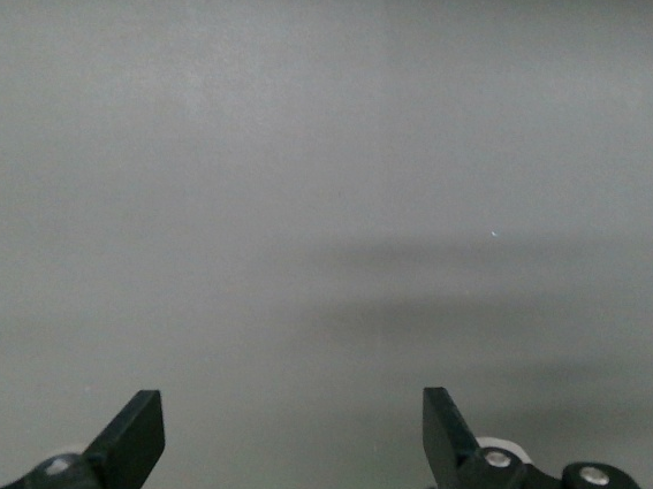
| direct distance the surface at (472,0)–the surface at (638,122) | 23.9 cm |
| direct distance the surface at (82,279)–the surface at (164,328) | 11.6 cm |
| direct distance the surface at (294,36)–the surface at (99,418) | 54.0 cm |
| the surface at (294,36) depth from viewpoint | 48.7 cm |
